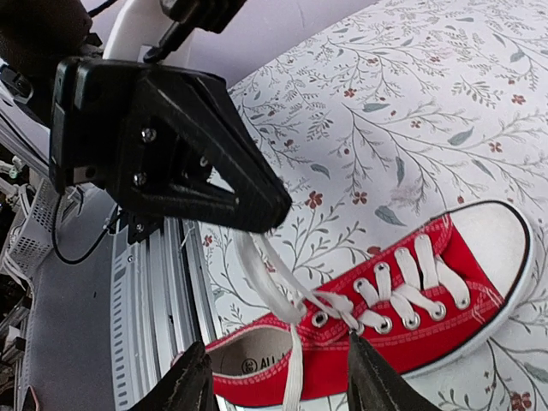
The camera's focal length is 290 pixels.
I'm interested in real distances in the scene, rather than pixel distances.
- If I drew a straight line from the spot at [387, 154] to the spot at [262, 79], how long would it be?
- 30.5 cm
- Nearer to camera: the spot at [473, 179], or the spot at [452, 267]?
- the spot at [452, 267]
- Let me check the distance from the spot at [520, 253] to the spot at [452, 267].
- 4.4 cm
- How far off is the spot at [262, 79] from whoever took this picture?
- 48.3 cm
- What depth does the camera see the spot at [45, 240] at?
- 55.0 cm
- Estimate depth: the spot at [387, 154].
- 26.8 cm
